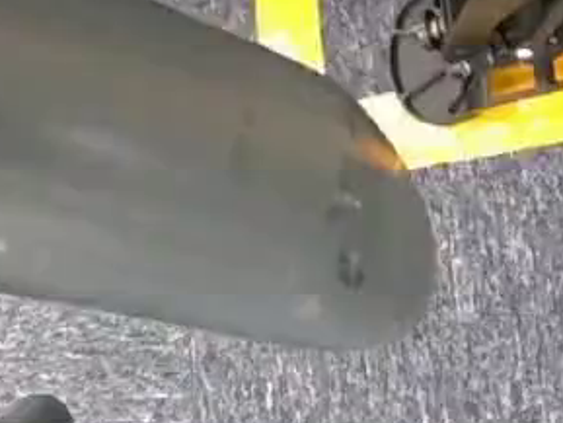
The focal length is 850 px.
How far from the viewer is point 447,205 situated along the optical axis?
2.086 ft

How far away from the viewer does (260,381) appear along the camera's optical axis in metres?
0.698

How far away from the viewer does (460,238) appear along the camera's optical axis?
24.79 inches

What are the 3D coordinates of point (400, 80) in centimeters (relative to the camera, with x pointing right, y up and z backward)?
(8.5, 9.7, -65.0)

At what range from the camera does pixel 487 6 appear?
473 millimetres

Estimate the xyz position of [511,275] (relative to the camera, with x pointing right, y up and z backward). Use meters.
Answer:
(0.156, -0.045, -0.610)

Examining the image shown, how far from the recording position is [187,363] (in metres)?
0.734

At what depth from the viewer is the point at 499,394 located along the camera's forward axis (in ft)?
1.983

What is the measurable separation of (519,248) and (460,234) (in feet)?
0.137

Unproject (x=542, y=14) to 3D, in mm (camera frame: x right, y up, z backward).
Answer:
(146, 112, -511)

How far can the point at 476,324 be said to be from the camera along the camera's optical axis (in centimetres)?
61.7

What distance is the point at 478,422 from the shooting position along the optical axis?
2.003 ft

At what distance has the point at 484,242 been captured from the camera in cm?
62.1
